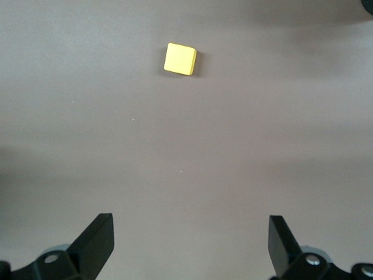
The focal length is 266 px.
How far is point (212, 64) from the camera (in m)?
0.535
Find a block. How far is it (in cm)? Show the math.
Location: (180, 58)
Edge pixels: (165, 56), (195, 62)
Size in the image = √((195 - 165)² + (62 - 56)²) = 31 px
Real size ≈ 5.5 cm
Depth = focal length · real size / size in the image = 266 · 5.5 / 31 = 47.2 cm
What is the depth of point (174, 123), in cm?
56.2
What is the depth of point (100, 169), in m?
0.588
